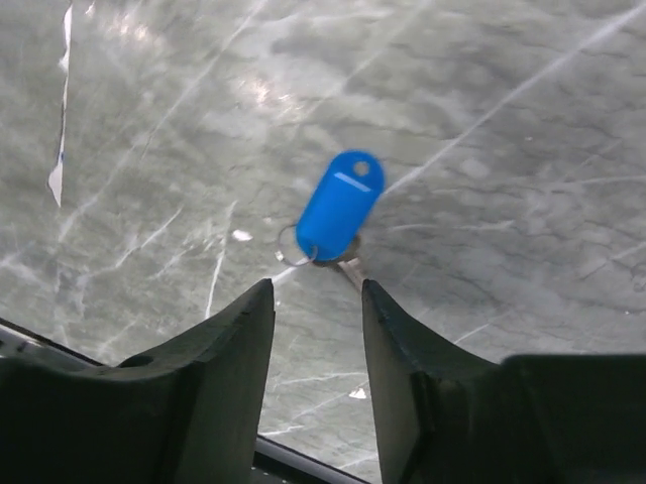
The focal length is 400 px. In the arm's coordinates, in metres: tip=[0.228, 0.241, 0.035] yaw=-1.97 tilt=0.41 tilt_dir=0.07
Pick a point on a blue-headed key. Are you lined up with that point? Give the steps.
Blue-headed key: at (348, 191)
Spot straight below the gripper: (326, 263)
Offset right in the picture ≈ 0.008 m
Offset up in the picture ≈ 0.032 m
Picture right, in the arm's axes = (cos(yaw), sin(yaw)) = (cos(-1.97), sin(-1.97)) = (-0.389, -0.921)
Picture up, in the arm's axes = (-sin(yaw), cos(yaw)) = (0.921, -0.389)
Move = offset right · picture right + offset up · picture up = 0.008 · (-0.389, -0.921) + 0.032 · (0.921, -0.389) = (0.026, -0.020) m
New position = tip + move = (0.228, 0.241) + (0.026, -0.020) = (0.254, 0.221) m
Distance to move = √(0.026² + (-0.020)²) = 0.033 m
Lined up (within 0.02 m)? 0.033 ≥ 0.02, so no
